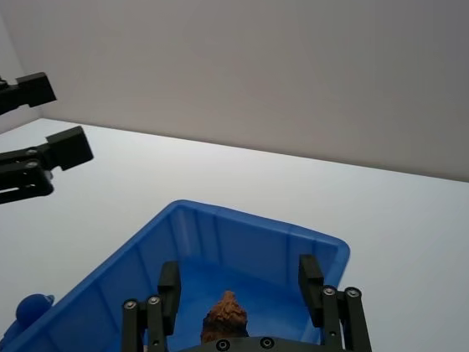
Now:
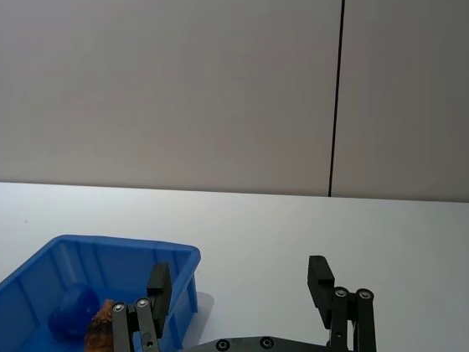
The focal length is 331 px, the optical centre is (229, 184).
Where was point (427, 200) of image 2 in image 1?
out of view
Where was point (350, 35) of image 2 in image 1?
out of view
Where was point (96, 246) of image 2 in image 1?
[218, 219]
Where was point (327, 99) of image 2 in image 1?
out of view
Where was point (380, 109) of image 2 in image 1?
out of view
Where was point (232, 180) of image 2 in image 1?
[366, 151]
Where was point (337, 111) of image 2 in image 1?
out of view
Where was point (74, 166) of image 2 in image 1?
[186, 119]
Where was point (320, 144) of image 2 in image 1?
out of view
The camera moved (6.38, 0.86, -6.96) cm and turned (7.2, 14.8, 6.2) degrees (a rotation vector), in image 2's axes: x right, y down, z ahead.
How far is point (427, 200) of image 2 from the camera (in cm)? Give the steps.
Match in image 1: out of view, so can't triangulate
Depth ≈ 53.6 cm
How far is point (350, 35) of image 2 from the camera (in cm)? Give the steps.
Match in image 1: out of view, so can't triangulate
Depth ≈ 46.0 cm
